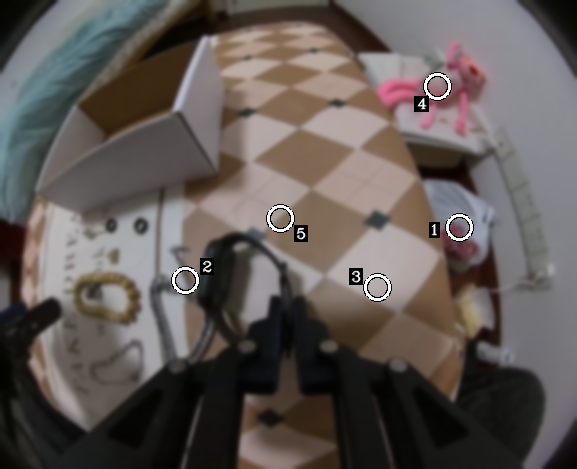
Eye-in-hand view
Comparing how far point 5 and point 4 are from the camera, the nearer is point 5.
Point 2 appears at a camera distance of 14.0cm.
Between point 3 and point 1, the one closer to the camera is point 3.
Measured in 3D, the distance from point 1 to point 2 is 54.5cm.
